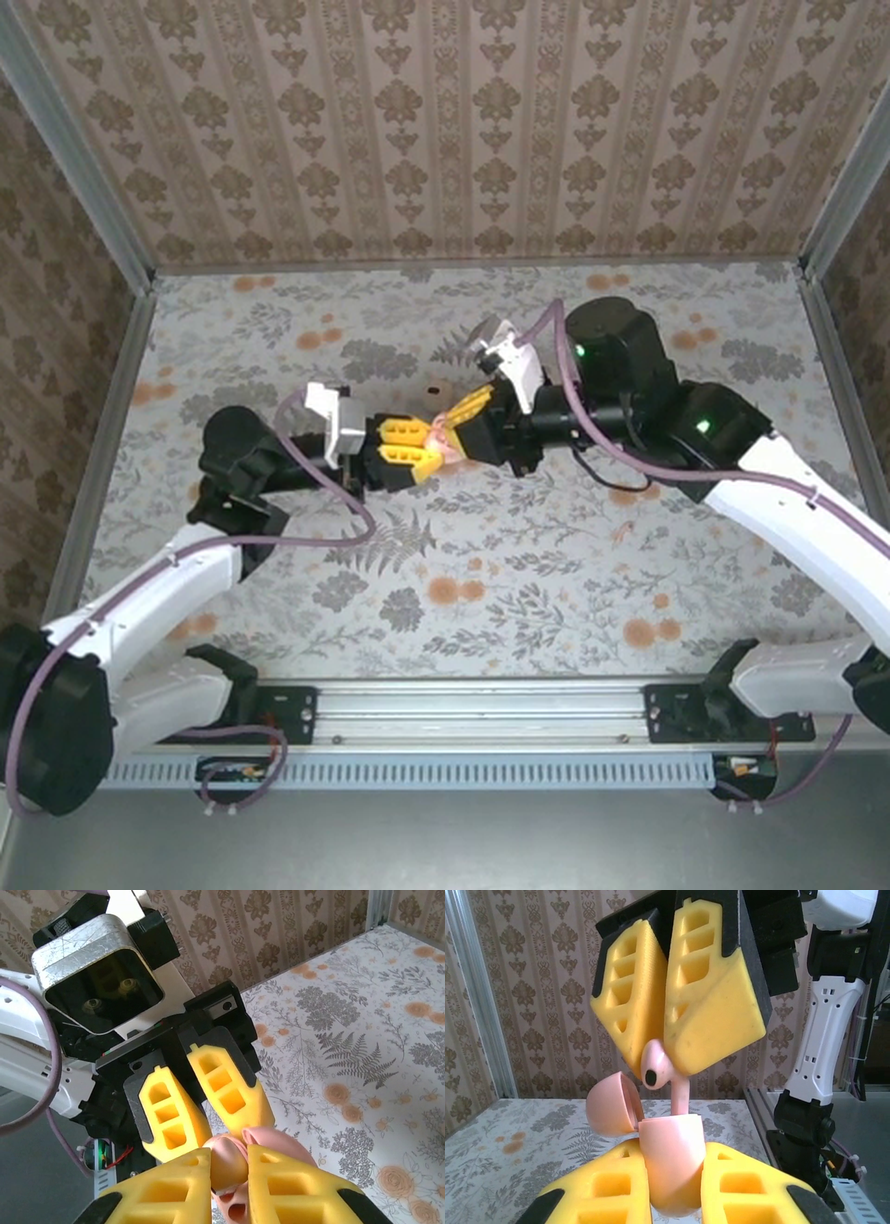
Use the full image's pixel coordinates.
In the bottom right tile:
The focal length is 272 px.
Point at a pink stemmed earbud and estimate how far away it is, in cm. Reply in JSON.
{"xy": [658, 1068], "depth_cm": 8.1}
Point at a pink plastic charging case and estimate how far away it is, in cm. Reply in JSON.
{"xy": [669, 1158], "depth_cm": 7.4}
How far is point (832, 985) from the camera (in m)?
0.396
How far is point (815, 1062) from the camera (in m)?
0.413
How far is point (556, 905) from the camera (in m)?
0.660
